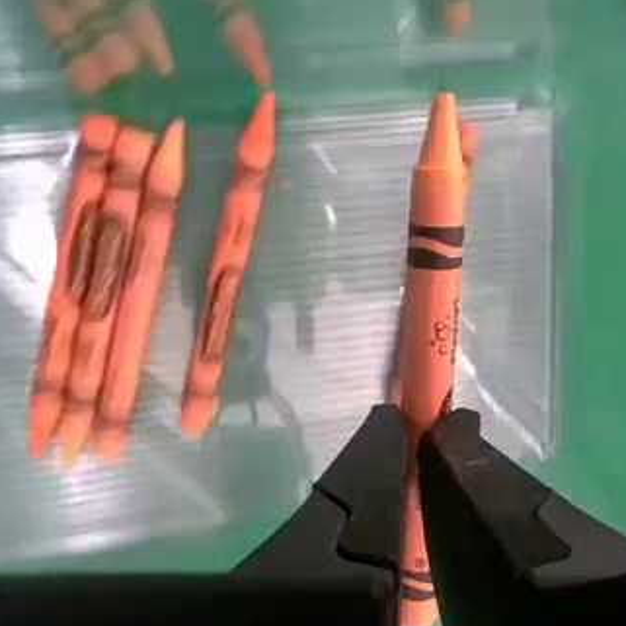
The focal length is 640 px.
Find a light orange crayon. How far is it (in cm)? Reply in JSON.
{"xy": [98, 127], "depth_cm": 15.6}
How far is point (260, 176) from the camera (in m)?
0.17
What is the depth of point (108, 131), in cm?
15.6
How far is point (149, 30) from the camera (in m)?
0.16
